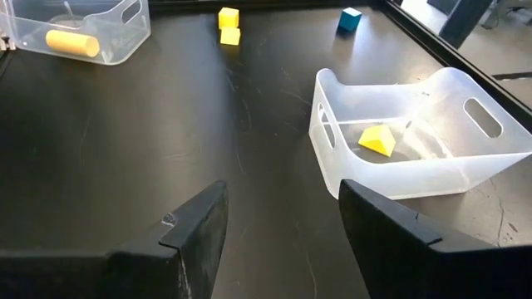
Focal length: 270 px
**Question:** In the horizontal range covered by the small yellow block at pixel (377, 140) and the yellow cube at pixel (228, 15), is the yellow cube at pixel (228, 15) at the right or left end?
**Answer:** left

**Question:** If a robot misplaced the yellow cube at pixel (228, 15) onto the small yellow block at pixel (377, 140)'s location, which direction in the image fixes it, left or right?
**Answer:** left

